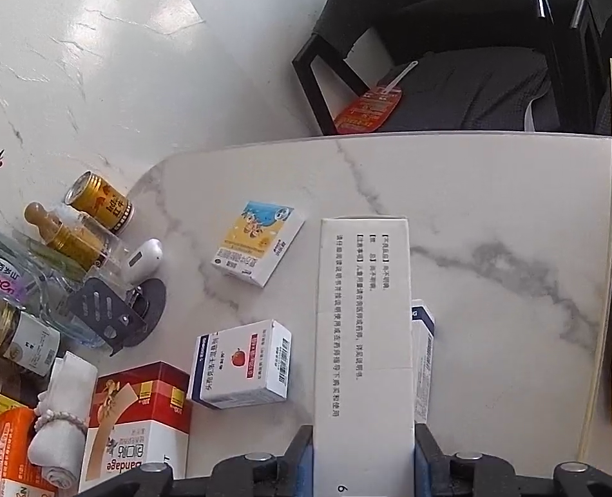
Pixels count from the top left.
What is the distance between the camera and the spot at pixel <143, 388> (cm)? 38.8 cm
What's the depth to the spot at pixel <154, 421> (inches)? 14.3 in
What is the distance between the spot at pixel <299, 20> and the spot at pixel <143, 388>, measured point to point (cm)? 85.7 cm
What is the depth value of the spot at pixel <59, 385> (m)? 0.459 m
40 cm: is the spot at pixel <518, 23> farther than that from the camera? yes
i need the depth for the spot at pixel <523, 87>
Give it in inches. 33.3 in
